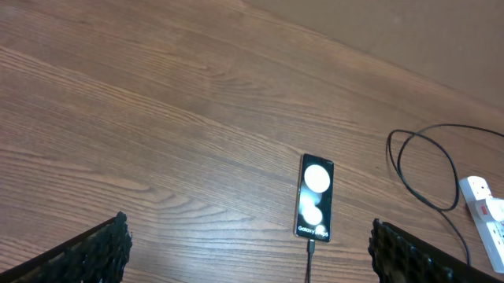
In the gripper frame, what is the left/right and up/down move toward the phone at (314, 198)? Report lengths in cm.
It's 11.8 centimetres right and 24.1 centimetres down in the gripper's frame.
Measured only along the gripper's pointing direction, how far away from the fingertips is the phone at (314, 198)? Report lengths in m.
Around 0.323 metres forward.
